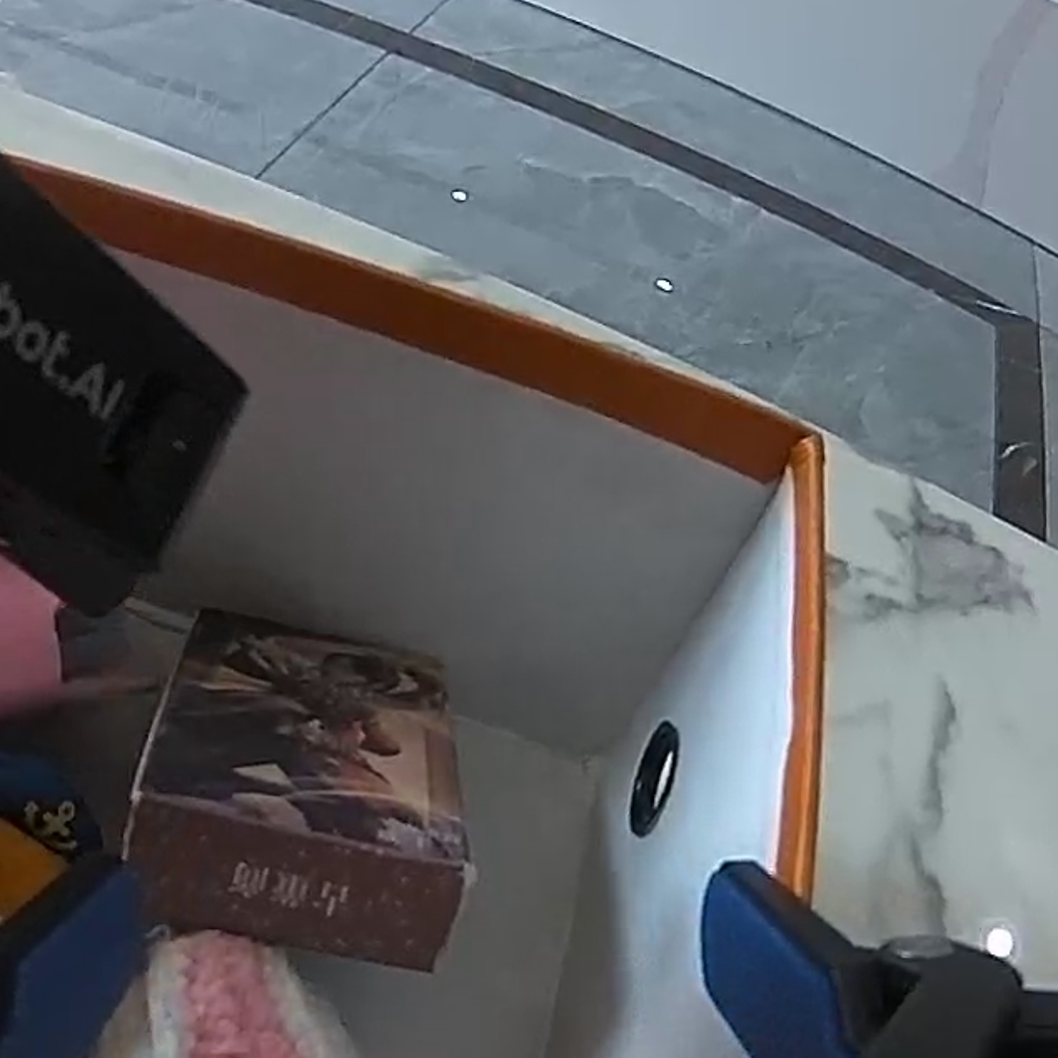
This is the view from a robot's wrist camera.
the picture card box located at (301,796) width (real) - 5.5 centimetres
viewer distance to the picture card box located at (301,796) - 20.3 centimetres
